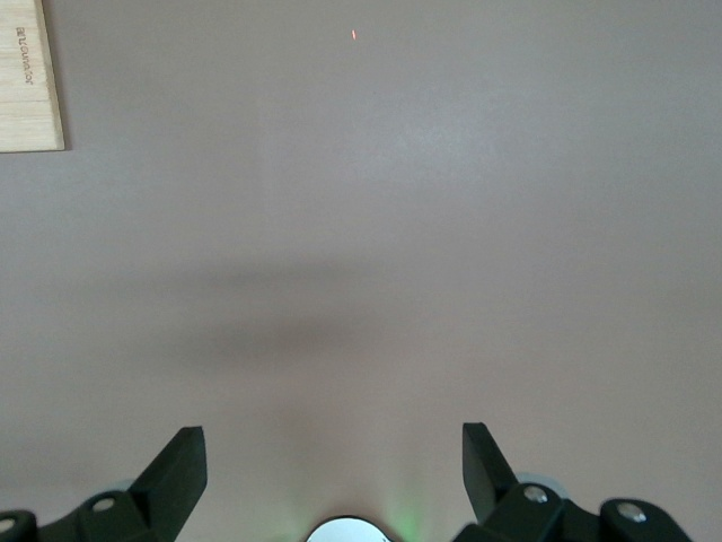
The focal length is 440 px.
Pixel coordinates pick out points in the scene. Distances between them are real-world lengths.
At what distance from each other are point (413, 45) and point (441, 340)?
420 millimetres

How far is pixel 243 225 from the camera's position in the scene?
2.087ft

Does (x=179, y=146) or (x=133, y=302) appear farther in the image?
(x=133, y=302)

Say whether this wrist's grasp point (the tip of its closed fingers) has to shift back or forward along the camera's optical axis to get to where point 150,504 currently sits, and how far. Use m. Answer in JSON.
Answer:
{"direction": "back", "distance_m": 0.050}

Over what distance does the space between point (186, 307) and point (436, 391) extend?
0.403 metres

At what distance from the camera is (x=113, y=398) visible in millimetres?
690

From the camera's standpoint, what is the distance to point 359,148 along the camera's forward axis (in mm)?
614

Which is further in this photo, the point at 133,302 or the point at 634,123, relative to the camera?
the point at 133,302

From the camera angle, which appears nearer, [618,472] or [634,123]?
[634,123]

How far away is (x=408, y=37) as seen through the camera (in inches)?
23.05

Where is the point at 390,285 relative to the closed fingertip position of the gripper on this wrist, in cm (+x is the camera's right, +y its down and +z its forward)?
(5.1, -4.2, 48.5)

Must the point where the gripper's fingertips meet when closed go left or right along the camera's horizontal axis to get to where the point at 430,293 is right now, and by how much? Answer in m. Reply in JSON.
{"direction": "right", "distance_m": 0.110}

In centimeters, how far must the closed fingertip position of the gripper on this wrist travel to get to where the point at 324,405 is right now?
54.6

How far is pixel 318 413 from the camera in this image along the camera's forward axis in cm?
68.9

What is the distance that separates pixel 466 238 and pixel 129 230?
496 mm

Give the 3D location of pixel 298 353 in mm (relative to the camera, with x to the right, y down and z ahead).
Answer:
(-100, 125, 671)

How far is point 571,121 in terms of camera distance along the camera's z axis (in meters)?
0.602

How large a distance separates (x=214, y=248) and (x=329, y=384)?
270 millimetres

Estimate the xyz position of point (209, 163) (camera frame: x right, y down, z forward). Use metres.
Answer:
(-0.220, -0.156, 0.621)

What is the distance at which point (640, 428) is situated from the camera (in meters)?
0.685

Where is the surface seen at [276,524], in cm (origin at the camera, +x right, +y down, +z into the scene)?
(-14.6, 42.3, 72.8)

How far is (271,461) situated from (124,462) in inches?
9.57

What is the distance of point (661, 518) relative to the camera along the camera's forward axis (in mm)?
93

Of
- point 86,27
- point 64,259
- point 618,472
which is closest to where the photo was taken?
point 86,27

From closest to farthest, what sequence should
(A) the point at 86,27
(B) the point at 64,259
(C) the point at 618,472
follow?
(A) the point at 86,27 → (B) the point at 64,259 → (C) the point at 618,472

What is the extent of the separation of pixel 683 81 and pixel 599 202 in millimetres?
190

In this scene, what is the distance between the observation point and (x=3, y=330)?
672 mm
